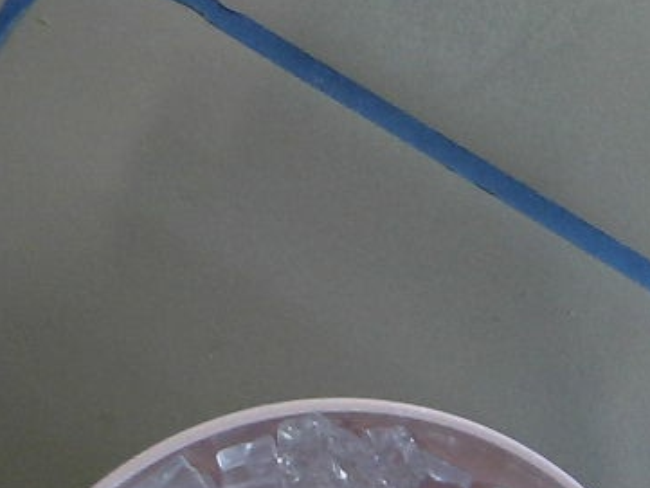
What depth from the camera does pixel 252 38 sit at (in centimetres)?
29.8

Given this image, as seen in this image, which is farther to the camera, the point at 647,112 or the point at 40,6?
the point at 647,112

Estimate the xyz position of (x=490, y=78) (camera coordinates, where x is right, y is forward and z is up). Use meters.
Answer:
(0.060, 0.308, 0.060)

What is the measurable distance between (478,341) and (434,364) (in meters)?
0.018

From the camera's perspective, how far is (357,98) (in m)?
0.302

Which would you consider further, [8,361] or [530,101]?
[530,101]

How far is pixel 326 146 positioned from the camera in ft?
0.986

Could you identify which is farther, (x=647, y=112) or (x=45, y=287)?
(x=647, y=112)

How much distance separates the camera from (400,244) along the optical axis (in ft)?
0.993

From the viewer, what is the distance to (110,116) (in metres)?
0.292

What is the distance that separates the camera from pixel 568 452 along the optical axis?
30.7 centimetres

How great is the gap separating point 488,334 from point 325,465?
89mm

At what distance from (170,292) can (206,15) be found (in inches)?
3.95

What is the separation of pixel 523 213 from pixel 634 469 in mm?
101

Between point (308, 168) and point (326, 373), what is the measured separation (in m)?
0.074

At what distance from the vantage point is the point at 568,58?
0.311 meters

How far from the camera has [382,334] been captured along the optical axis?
301 mm

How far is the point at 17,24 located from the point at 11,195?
61 millimetres

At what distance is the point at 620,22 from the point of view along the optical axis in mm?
314

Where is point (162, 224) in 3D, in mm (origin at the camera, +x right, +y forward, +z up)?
(-58, 293, 7)

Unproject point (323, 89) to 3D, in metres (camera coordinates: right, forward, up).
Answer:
(-0.001, 0.301, 0.056)
